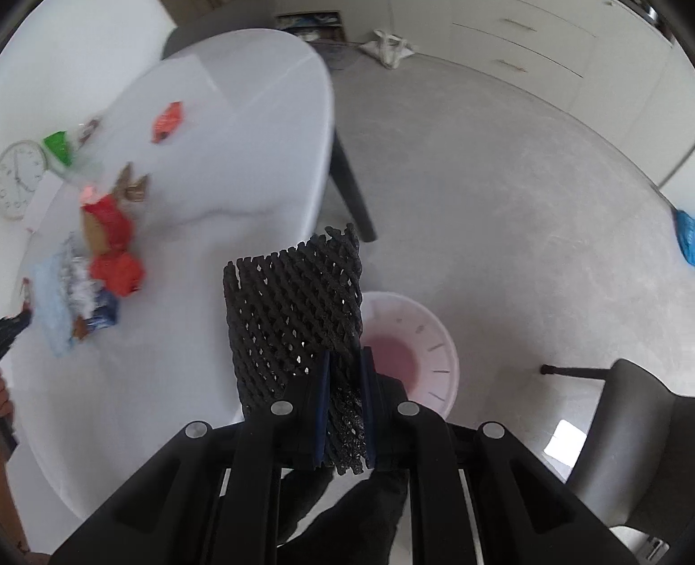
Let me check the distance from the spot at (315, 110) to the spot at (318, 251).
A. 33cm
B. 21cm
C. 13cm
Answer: B
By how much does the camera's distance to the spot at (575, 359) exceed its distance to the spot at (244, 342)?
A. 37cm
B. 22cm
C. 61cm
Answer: C
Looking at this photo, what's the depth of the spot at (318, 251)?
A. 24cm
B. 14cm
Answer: B
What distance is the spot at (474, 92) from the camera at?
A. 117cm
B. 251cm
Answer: A
